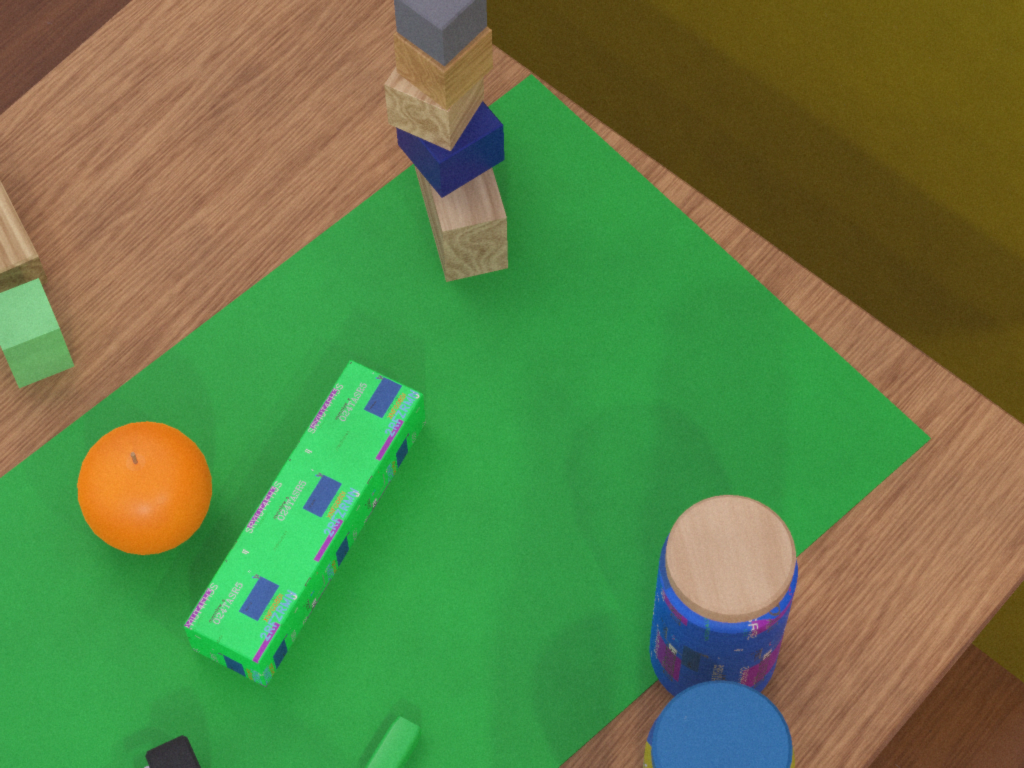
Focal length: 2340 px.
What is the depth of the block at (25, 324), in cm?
137.9
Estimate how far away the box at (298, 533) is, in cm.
127.6
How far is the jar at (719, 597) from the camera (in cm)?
112.7
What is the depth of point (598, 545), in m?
1.28
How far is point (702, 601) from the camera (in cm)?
111.9
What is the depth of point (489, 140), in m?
1.30
